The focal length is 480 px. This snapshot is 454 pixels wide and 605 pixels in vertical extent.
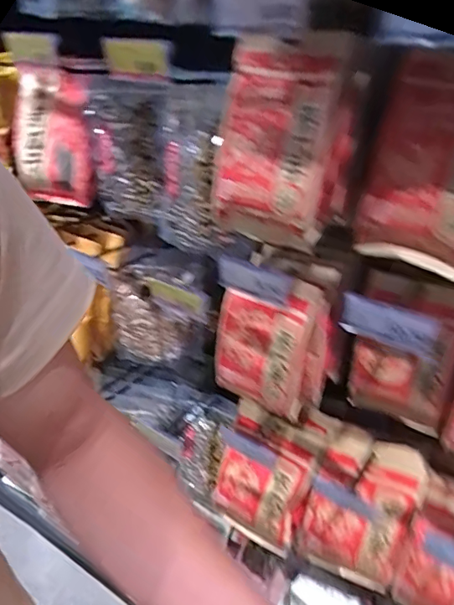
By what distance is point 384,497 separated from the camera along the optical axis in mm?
793

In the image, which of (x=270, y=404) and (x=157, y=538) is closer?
(x=157, y=538)

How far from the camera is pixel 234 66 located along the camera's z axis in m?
0.55

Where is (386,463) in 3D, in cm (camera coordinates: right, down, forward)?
(26.1, 26.4, 78.2)

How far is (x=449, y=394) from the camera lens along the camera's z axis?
65.1 cm

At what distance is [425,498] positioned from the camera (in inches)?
29.10

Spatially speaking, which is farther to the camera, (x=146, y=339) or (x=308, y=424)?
(x=146, y=339)

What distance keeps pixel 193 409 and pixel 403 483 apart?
1.535 feet

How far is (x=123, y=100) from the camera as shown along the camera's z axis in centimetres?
79.5

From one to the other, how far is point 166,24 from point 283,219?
32.9cm

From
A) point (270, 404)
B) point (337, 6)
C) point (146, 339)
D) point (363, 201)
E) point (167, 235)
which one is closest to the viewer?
point (337, 6)

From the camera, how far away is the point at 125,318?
960 millimetres

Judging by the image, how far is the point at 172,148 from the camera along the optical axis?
0.71 meters

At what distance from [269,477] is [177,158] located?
558 mm

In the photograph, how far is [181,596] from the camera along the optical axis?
0.987 ft

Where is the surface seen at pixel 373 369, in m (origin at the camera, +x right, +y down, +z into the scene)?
(0.219, 0.100, 0.717)

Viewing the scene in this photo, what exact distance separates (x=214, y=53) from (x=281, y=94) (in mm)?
120

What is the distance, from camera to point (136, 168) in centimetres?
83.5

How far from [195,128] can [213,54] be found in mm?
114

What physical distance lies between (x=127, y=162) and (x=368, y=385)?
542 millimetres

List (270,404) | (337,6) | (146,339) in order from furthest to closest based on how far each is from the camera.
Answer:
(146,339)
(270,404)
(337,6)

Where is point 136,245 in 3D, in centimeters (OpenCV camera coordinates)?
(-18.0, -11.3, 95.6)

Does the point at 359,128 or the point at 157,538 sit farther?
the point at 359,128
